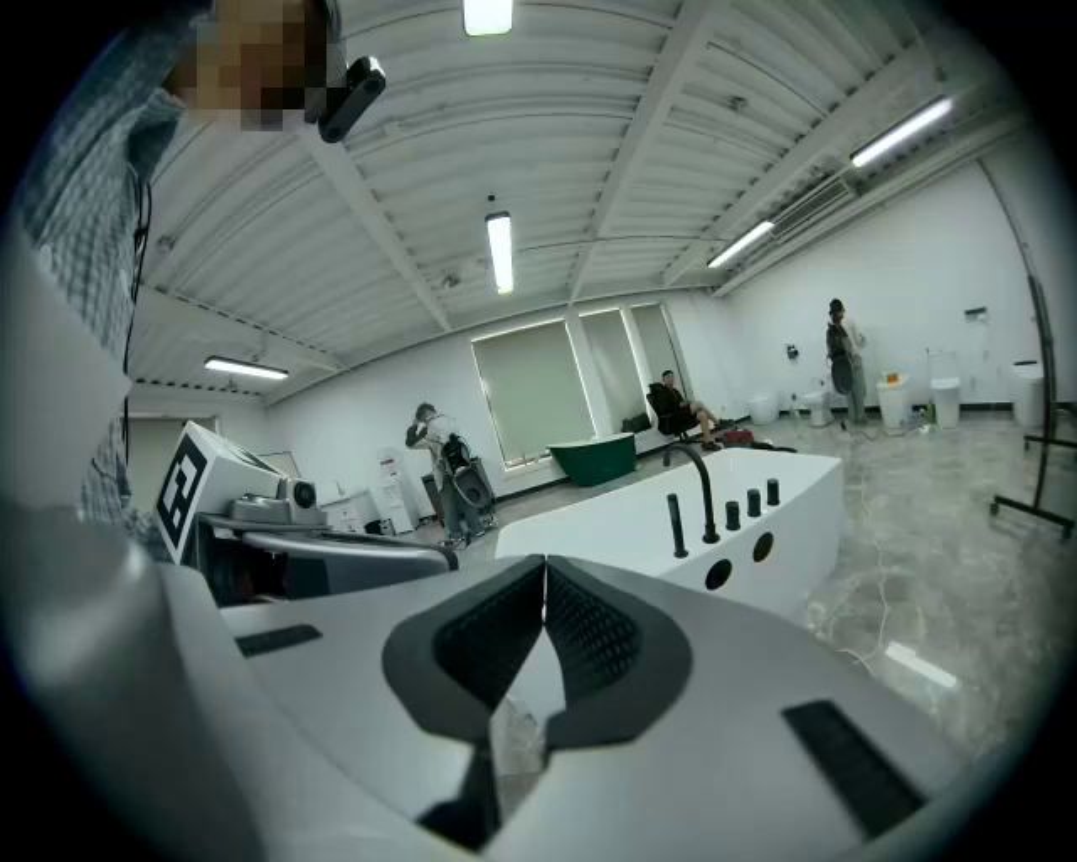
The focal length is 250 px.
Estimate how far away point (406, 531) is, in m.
3.375
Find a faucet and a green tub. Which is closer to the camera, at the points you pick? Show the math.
Faucet: pixel (704, 477), depth: about 65.9 cm
Green tub: pixel (589, 462), depth: about 334.6 cm
Comparison: 65.9 < 334.6
Closer: faucet
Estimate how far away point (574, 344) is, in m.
4.038
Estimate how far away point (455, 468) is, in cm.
244.6
